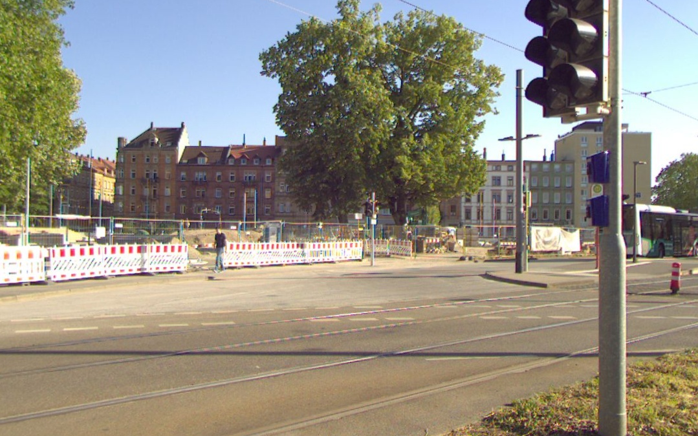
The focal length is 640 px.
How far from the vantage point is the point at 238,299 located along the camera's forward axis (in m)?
13.3

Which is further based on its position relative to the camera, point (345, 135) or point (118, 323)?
point (345, 135)

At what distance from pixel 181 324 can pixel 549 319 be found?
6.25 m

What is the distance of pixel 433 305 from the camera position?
12548 millimetres

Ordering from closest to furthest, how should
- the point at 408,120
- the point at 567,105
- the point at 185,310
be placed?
the point at 567,105, the point at 185,310, the point at 408,120

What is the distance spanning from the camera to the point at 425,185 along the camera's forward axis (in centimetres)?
6394

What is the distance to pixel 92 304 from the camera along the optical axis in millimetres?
12096

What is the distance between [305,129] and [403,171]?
13.7 metres

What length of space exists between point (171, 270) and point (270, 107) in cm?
3832

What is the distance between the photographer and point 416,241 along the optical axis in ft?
160

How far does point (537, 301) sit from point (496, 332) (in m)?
4.49

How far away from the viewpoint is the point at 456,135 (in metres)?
57.7

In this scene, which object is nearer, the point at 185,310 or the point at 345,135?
the point at 185,310

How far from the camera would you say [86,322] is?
9.66 m

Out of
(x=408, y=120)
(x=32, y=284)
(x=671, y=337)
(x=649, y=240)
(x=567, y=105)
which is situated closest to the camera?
(x=567, y=105)

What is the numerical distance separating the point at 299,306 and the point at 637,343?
18.7 feet

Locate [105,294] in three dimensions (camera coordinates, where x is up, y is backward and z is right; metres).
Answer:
(-1.71, -14.53, -5.70)

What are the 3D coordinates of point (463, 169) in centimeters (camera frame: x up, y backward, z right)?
(400, -5490, 962)

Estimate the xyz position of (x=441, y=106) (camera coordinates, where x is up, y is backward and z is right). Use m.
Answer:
(9.30, -56.11, 7.94)

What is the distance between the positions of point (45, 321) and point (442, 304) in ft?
23.6

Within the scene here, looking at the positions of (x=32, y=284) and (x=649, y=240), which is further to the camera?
(x=649, y=240)

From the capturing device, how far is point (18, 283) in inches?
656

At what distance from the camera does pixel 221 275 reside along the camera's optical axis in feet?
70.7
